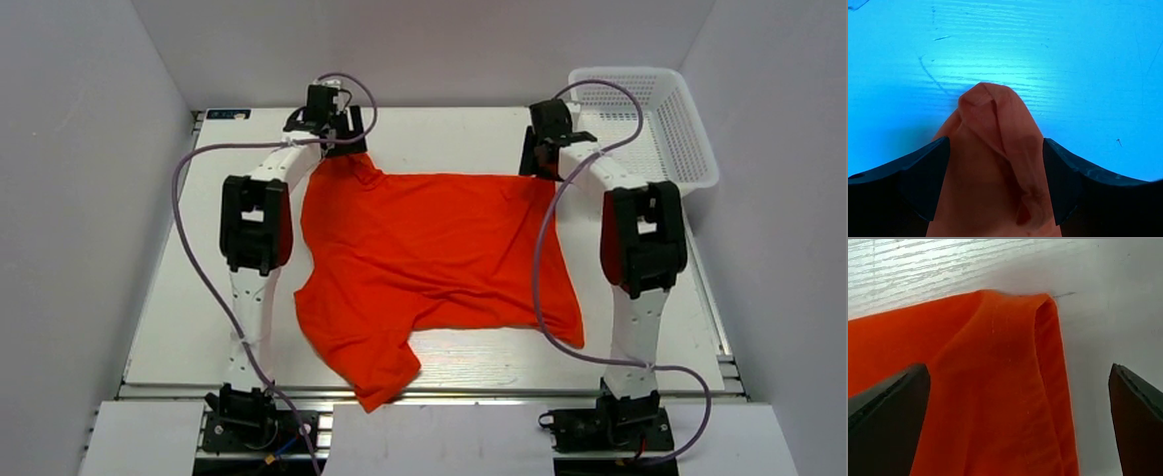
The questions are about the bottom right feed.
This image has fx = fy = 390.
If I'm looking through this camera, how far away is the shirt at (1000,385)?
A) 105 mm B) 340 mm C) 189 mm
-> C
Estimate the real-world distance between point (906,453) and the shirt at (1000,385).
A) 16 mm B) 33 mm C) 67 mm
-> C
I need to know: is point (992,371) nearer the camera than point (906,453) is?
A) No B) Yes
-> A
Between point (1130,343) and point (1084,421), what's the distance?
A) 22 mm B) 47 mm
-> B
Using depth, how far is point (962,407) from point (858,241)?
A) 162 mm B) 91 mm
-> B
Guess how far point (858,241) is from the lens.
A) 184 mm B) 380 mm
-> A
Find the distance between point (1084,421) and the camera.
A) 46 mm B) 206 mm C) 435 mm D) 98 mm
-> B
How far from the camera would you say point (962,407) is?
A) 102 mm B) 55 mm C) 191 mm D) 357 mm
-> C
